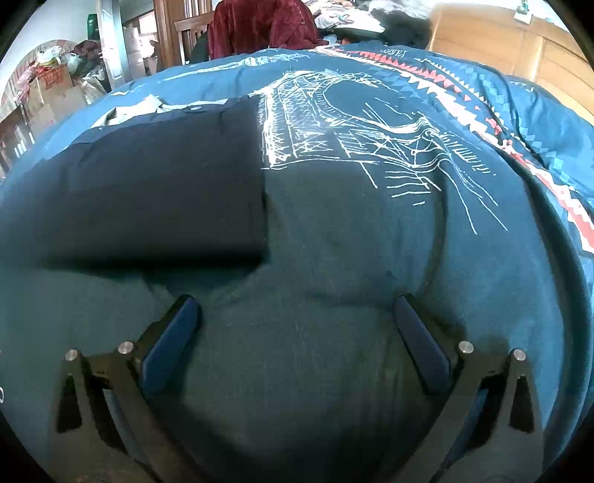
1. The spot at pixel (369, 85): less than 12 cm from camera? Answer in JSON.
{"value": false}
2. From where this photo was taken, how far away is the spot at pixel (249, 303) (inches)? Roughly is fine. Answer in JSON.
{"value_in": 4}
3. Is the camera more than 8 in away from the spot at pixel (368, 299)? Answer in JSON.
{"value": false}
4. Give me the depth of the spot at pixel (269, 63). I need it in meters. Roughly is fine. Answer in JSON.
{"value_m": 0.46}
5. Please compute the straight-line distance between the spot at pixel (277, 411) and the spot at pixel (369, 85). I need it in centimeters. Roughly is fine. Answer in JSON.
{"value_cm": 36}
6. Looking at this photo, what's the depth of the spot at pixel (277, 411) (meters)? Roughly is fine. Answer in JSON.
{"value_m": 0.07}
